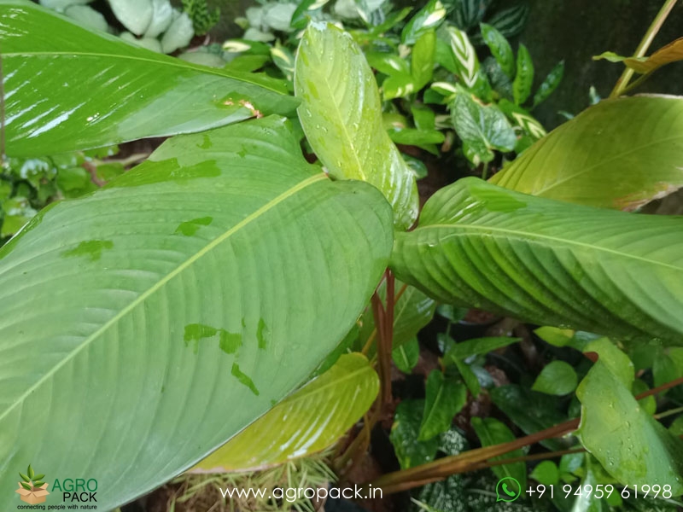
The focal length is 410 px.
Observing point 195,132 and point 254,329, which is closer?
point 254,329

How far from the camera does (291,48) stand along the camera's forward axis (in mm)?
1496

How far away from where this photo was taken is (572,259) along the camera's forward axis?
1.20 feet

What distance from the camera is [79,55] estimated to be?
0.49 metres

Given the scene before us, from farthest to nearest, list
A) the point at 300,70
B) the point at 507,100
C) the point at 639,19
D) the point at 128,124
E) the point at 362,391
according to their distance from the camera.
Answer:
the point at 507,100
the point at 639,19
the point at 362,391
the point at 300,70
the point at 128,124

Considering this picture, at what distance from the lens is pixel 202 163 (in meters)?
0.45

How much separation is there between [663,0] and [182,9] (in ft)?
5.50

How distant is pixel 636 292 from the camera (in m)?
0.34

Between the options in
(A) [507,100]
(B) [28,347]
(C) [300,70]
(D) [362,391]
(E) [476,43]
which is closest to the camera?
(B) [28,347]

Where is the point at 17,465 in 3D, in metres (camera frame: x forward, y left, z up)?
(0.28, 0.22, -0.14)

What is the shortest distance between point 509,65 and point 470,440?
1.17m

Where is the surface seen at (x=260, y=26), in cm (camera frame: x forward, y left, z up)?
(156, 30, 86)

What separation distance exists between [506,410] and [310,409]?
47 centimetres

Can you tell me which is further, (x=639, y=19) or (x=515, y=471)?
(x=639, y=19)

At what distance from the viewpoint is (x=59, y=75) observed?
1.59ft

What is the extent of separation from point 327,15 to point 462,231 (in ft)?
4.60

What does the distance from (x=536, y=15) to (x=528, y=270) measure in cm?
149

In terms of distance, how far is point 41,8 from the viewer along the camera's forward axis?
0.52 meters

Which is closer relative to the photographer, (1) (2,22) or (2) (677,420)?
(1) (2,22)

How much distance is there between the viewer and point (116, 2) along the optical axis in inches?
58.9

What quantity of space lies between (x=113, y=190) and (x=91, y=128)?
0.11 metres

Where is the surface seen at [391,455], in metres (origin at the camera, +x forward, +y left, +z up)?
(0.92, -0.11, -0.44)

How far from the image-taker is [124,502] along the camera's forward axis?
285 mm
